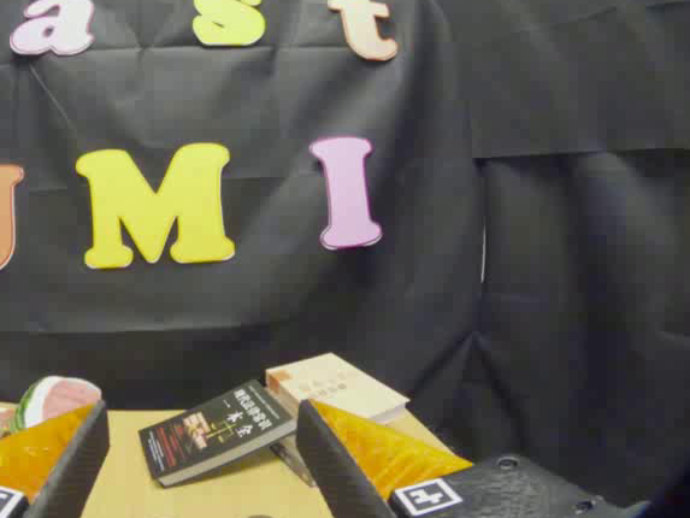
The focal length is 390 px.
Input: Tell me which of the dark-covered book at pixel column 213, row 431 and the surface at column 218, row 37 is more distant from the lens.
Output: The surface at column 218, row 37, by depth.
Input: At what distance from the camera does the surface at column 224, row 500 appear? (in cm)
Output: 48.4 centimeters from the camera.
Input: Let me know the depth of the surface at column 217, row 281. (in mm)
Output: Approximately 858 millimeters.
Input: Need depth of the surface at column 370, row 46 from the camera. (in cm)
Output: 94.9 centimeters from the camera.
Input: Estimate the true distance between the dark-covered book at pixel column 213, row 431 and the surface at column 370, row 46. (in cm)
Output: Estimated: 112.7 centimeters.
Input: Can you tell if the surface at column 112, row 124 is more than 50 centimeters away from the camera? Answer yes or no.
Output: Yes
